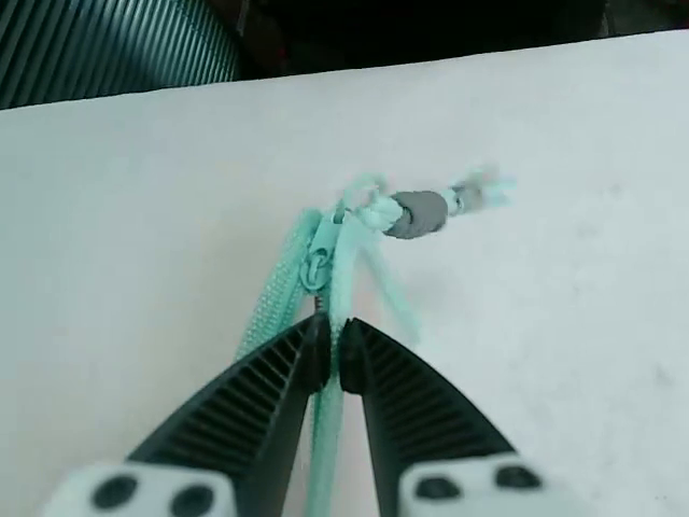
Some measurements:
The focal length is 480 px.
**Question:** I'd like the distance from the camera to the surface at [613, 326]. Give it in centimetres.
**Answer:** 29.9 cm.

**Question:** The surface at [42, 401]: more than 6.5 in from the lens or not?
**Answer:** Yes.

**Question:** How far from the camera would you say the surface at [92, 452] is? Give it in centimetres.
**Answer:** 35.2 cm.

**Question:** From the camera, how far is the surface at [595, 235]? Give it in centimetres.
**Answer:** 31.8 cm.

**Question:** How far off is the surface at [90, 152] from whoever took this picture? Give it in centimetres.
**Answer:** 44.0 cm.

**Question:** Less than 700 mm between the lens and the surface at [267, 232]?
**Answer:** Yes.

